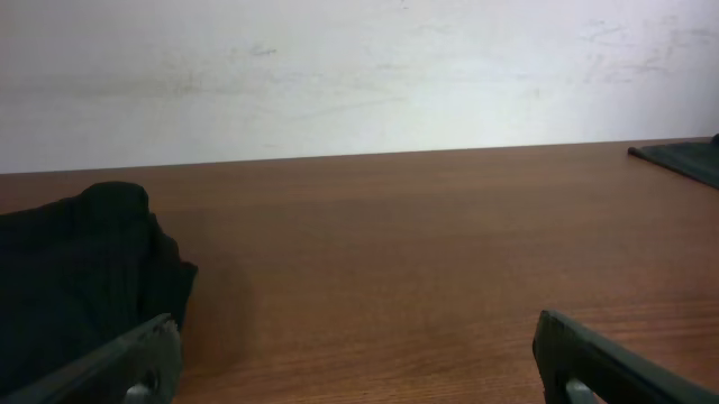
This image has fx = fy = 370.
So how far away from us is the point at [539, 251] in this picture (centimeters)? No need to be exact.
40 centimeters or so.
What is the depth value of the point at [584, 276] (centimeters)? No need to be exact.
37 centimeters from the camera.
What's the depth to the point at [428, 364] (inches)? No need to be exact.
11 inches or so.
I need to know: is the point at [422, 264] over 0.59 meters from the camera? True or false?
false
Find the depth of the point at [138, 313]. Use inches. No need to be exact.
Depth: 9 inches.
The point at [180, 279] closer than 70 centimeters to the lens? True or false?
true
